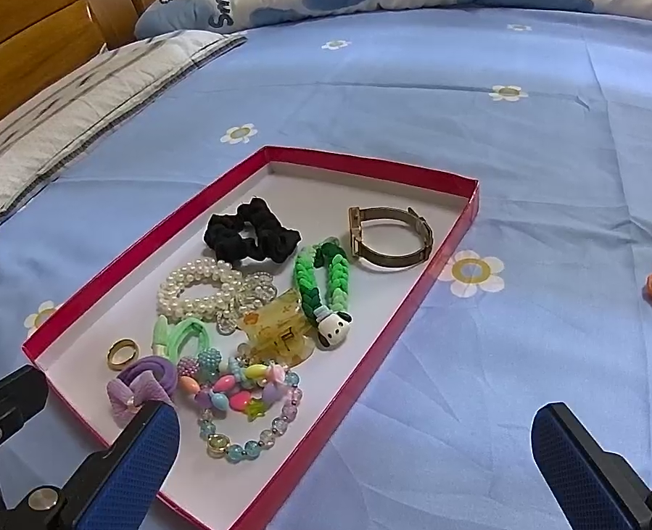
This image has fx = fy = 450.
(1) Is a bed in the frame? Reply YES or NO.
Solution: YES.
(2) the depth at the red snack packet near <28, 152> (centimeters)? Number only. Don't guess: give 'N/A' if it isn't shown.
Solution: N/A
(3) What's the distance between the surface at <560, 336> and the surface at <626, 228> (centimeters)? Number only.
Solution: 12.5
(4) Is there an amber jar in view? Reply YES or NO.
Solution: NO.
